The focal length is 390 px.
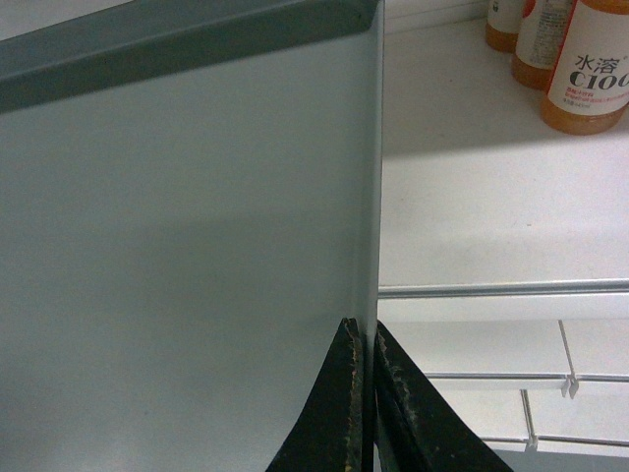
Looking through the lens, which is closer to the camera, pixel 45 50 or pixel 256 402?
pixel 256 402

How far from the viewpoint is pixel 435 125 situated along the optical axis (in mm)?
390

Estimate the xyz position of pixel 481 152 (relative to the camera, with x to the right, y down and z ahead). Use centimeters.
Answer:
(14.4, -8.4, 35.6)

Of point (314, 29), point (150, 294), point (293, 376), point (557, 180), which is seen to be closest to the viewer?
point (293, 376)

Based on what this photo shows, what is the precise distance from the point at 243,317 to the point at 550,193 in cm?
29.1

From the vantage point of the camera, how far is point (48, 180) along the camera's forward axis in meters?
0.184

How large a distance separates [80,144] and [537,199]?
316mm

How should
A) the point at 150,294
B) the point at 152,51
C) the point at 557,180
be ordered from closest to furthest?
the point at 150,294 < the point at 152,51 < the point at 557,180

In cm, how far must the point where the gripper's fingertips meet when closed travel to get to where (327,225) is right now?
3.9

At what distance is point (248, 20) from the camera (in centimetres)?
16.8

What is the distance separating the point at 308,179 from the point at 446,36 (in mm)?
418

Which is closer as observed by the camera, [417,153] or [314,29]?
[314,29]

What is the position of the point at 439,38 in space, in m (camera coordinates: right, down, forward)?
(0.138, -0.243, 0.461)

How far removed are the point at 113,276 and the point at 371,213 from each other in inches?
4.03

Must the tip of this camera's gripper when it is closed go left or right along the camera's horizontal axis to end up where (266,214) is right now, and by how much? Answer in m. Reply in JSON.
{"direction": "left", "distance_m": 0.028}

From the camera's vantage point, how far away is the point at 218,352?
4.76 inches

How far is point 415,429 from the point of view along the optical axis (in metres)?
0.065

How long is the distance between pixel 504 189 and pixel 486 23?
0.233 meters

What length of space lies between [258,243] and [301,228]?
16 mm

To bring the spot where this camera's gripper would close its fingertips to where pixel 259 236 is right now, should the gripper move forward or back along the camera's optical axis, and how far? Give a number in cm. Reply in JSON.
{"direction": "forward", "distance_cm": 3.4}

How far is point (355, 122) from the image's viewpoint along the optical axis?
13.7 centimetres

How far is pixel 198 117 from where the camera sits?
0.170 m

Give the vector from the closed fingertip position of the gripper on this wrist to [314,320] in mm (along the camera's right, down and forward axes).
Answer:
(-11, -1, 14)

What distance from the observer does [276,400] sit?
0.354 ft

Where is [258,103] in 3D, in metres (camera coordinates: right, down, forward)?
(-0.026, -0.058, 0.161)

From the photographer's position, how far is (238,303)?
0.414 feet
